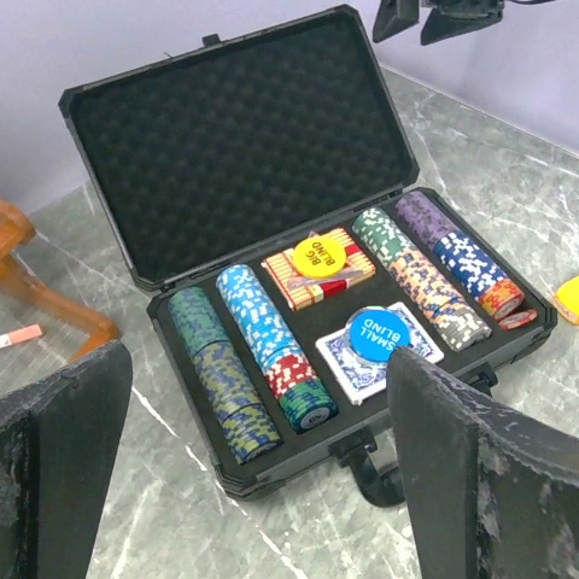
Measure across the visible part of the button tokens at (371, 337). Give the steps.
Real span ≈ 5.1 cm
Opposite edges: (352, 350), (401, 319)
Span in the image = √((401 − 352)² + (350 − 319)²) = 58 px
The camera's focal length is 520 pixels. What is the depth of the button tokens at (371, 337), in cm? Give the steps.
Distance = focal length × real span ÷ span in the image = 520 × 5.1 ÷ 58 = 45.7 cm
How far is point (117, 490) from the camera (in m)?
0.449
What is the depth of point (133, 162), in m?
0.524
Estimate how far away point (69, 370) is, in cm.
11.5
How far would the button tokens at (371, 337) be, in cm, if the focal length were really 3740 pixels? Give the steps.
Distance = focal length × real span ÷ span in the image = 3740 × 5.1 ÷ 58 = 328.9 cm
